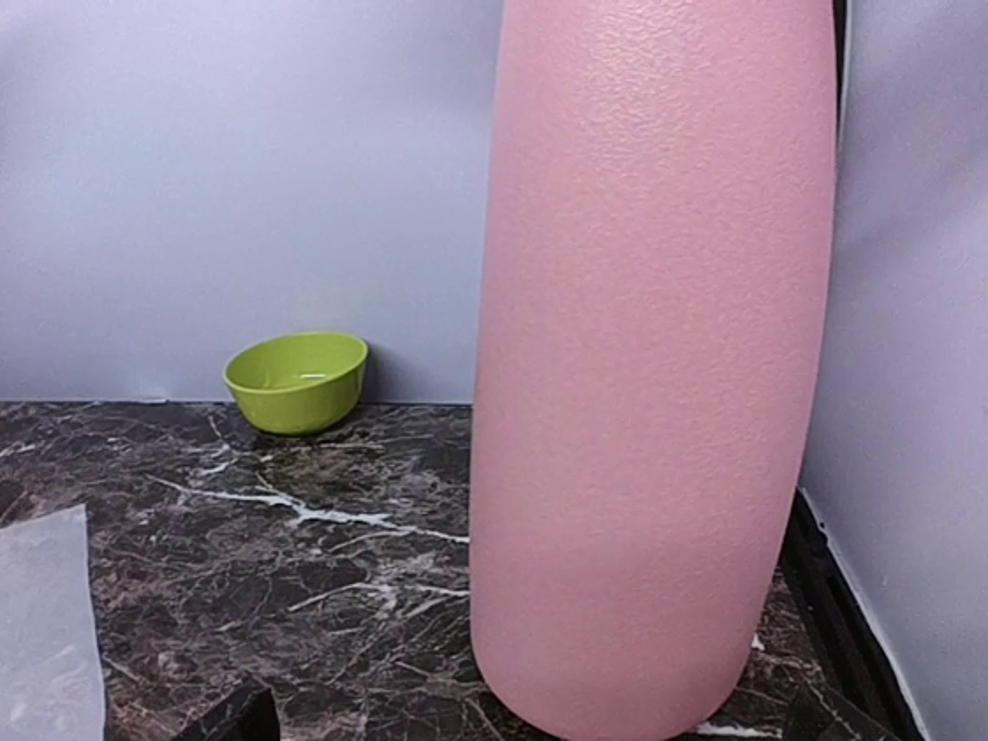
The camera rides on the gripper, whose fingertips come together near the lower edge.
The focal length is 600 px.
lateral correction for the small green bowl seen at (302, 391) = left
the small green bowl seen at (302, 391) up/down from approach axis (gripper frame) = down 2.4 inches
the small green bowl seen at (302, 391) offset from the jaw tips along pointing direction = 11.7 inches
